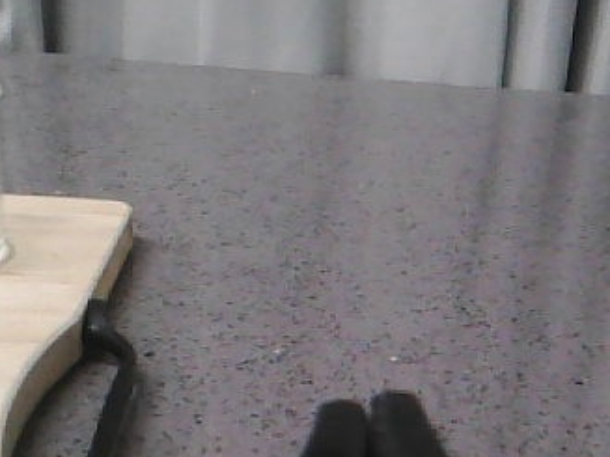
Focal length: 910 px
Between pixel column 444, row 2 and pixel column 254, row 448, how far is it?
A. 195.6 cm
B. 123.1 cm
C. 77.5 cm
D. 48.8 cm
D. 48.8 cm
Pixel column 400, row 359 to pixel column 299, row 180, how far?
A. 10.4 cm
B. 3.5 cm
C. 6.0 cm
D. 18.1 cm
D. 18.1 cm
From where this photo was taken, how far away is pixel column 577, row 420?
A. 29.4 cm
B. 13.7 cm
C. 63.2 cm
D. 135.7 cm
A. 29.4 cm
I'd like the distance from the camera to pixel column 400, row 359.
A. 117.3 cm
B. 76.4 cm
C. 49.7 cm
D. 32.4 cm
D. 32.4 cm
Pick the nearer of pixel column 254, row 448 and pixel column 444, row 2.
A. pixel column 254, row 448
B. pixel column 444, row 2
A. pixel column 254, row 448
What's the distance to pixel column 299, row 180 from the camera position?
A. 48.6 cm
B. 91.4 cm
A. 48.6 cm
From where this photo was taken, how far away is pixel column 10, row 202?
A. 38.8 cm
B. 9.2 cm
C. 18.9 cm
A. 38.8 cm
